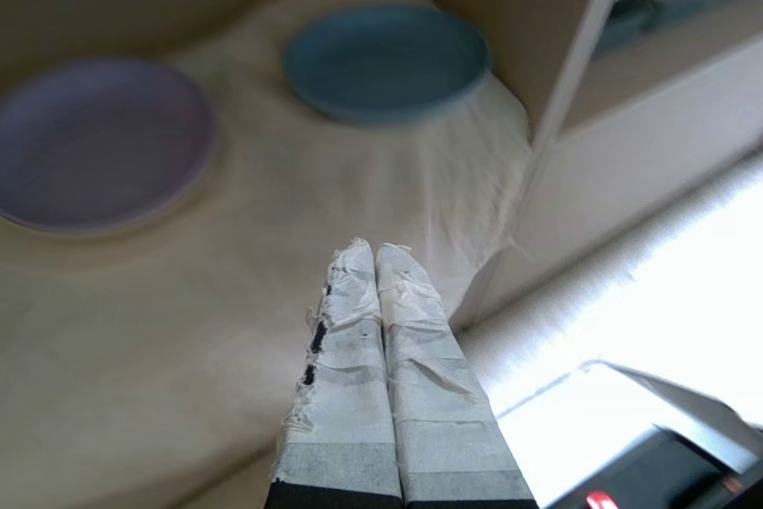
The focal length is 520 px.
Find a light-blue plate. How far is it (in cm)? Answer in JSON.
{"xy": [384, 62], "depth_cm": 53.6}
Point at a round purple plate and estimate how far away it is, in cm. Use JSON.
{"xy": [94, 145], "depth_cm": 45.2}
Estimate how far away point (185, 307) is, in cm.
40.2
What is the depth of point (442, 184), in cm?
49.2
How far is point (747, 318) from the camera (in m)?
0.937
